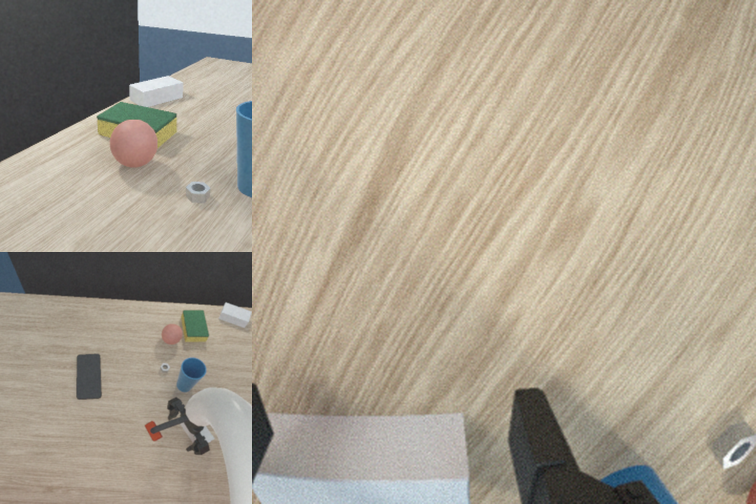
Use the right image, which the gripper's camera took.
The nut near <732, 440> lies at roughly 17.2 centimetres from the camera.
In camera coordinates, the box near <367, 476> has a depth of 10.3 centimetres.
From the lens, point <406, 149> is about 10.7 centimetres away.
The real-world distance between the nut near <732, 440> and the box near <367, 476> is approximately 19.9 centimetres.
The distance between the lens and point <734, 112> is 12.1 centimetres.
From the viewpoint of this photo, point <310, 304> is 11.6 centimetres away.
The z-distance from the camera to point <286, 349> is 11.9 centimetres.
